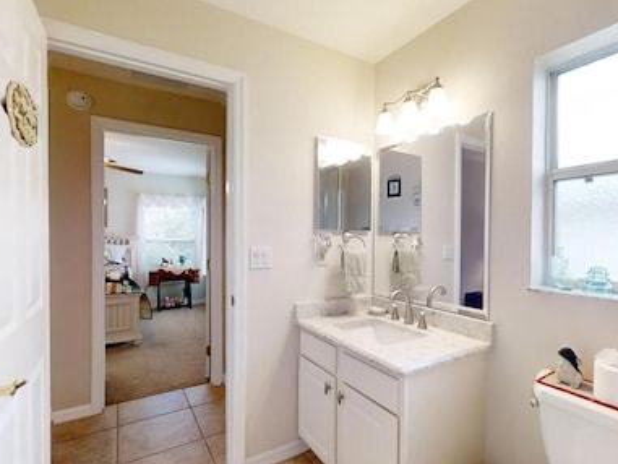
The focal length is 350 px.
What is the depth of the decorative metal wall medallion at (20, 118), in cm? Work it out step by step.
Edge pixels: (11, 80), (33, 146)
Actual size ≈ 20.4 cm
Apparent size = √((33 - 11)² + (146 - 80)²) = 70 px
Depth = focal length · actual size / apparent size = 350 · 20.4 / 70 = 102.0 cm
